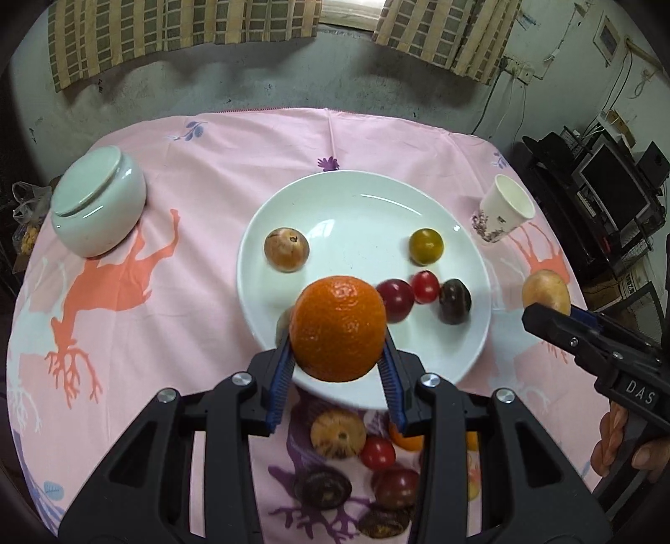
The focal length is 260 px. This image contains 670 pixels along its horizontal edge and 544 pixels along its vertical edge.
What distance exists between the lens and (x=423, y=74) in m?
0.701

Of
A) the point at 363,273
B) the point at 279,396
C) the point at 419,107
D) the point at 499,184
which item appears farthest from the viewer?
the point at 419,107

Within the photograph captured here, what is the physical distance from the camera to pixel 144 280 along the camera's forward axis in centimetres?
20.7

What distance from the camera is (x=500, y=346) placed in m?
0.244

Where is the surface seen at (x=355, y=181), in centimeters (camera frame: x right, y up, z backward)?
(2.4, 10.0, -29.3)

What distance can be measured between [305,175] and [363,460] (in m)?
0.311

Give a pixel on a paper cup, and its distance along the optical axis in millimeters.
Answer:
(505, 206), 252 millimeters

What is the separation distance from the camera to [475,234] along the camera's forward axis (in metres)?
0.314

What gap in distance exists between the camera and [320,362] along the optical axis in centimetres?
8.9

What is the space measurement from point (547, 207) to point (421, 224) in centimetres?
105.5

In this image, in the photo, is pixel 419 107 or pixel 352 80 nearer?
pixel 352 80

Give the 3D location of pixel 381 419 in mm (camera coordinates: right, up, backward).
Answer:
(40, -131, -191)

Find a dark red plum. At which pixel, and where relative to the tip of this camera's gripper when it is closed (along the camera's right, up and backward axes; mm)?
(396,301), offset (51, 6, -79)

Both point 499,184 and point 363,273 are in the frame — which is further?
point 499,184

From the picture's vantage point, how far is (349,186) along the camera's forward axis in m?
0.291

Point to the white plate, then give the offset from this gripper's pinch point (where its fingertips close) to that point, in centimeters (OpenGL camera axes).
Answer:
(359,196), offset (2.9, 11.7, -16.4)

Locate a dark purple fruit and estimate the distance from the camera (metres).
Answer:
[454,301], 0.224 metres

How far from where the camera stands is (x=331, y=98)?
772mm

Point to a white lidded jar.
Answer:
(98, 201)

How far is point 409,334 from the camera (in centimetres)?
23.1

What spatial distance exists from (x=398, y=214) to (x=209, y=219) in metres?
0.219

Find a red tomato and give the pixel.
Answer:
(425, 287)

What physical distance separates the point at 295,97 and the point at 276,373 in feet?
2.996
